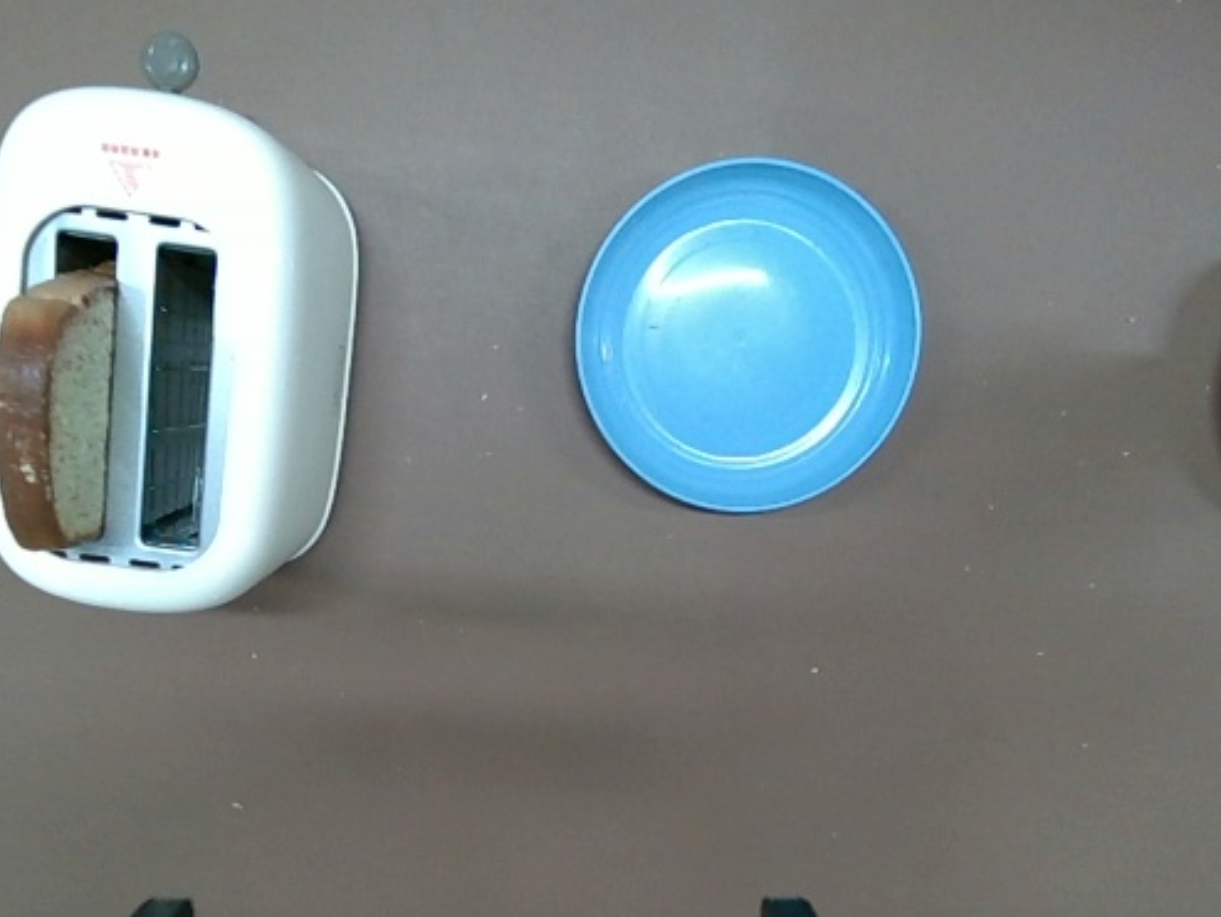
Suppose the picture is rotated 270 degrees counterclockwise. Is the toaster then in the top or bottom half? top
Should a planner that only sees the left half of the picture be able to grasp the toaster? yes
